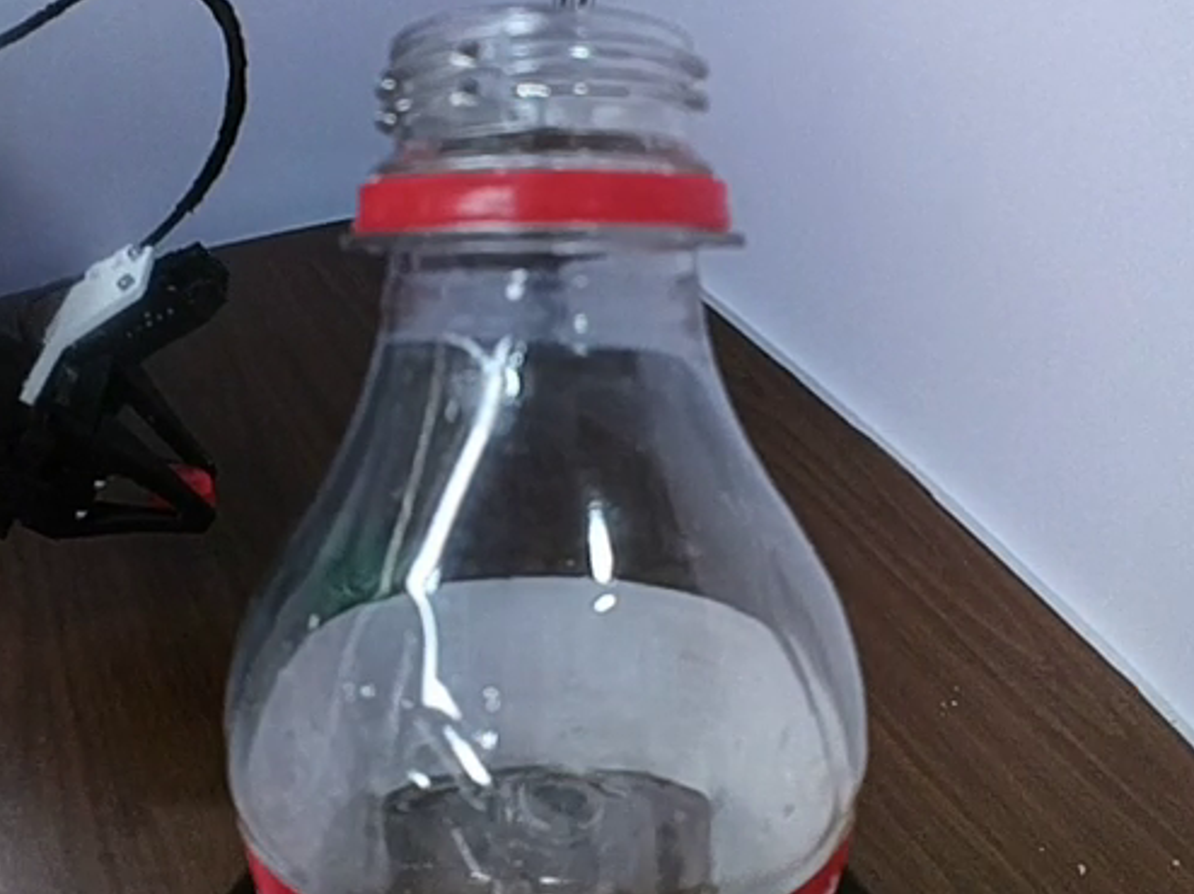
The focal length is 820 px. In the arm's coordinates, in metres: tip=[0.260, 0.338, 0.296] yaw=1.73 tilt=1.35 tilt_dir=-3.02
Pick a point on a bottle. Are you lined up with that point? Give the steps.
Bottle: pixel (549, 692)
Going straight down, the gripper lands at: (544, 811)
Offset right in the image ~ -0.008 m
Offset up in the image ~ -0.011 m, after correcting for the viewing angle (in raw pixels, the point is above the landing spot)
Image right, in the arm's axes = (cos(yaw), sin(yaw)) = (cos(1.73), sin(1.73)) = (-0.159, 0.987)
Image up, in the arm's axes = (-sin(yaw), cos(yaw)) = (-0.987, -0.159)
Move = offset right * image right + offset up * image up = -0.008 * (-0.159, 0.987) + (-0.011) * (-0.987, -0.159) = (0.012, -0.006) m
New position = tip + move = (0.260, 0.338) + (0.012, -0.006) = (0.272, 0.332) m
Length of the move = sqrt(0.012**2 + (-0.006)**2) = 0.013 m
Lined up (within 0.02 m)? 0.013 < 0.02, so yes
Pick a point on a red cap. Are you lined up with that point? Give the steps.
Red cap: pixel (458, 201)
Going straight down, the gripper lands at: (544, 811)
Offset right in the image ~ -0.017 m
Offset up in the image ~ 0.011 m
Image right, in the arm's axes = (cos(yaw), sin(yaw)) = (cos(1.73), sin(1.73)) = (-0.159, 0.987)
Image up, in the arm's axes = (-sin(yaw), cos(yaw)) = (-0.987, -0.159)
Move = offset right * image right + offset up * image up = -0.017 * (-0.159, 0.987) + 0.011 * (-0.987, -0.159) = (-0.008, -0.019) m
New position = tip + move = (0.260, 0.338) + (-0.008, -0.019) = (0.252, 0.319) m
Length of the move = sqrt((-0.008)**2 + (-0.019)**2) = 0.021 m
Lined up (within 0.02 m)? 0.021 >= 0.02, so no
